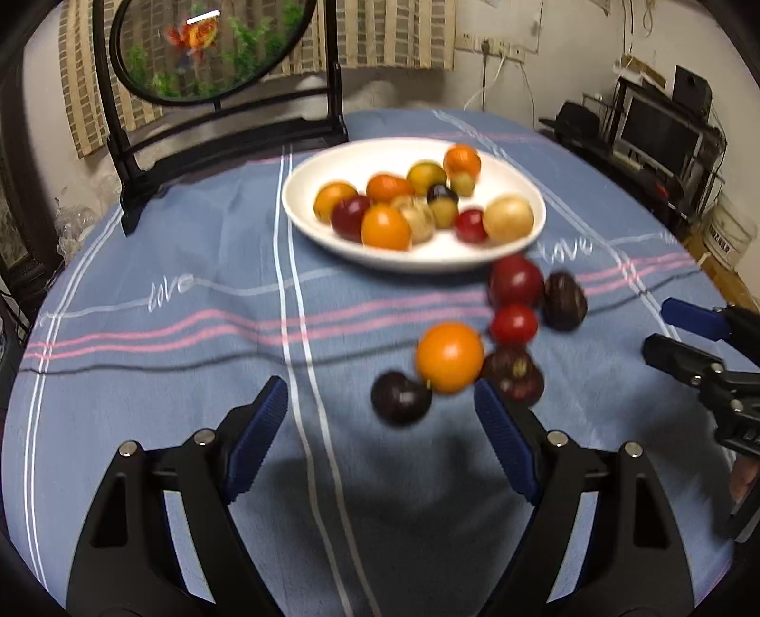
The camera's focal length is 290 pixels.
To pick up the dark plum, how wide is it across? Measure in inches.
1.2
Distance from the dark plum at [400, 397] to the black stand at [223, 138]? Measure in inches.
16.7
What distance separates the black stand from the camera? Measure in inches.
13.3
Which lies at a shorter distance from the camera: the dark plum or the cloth?
dark plum
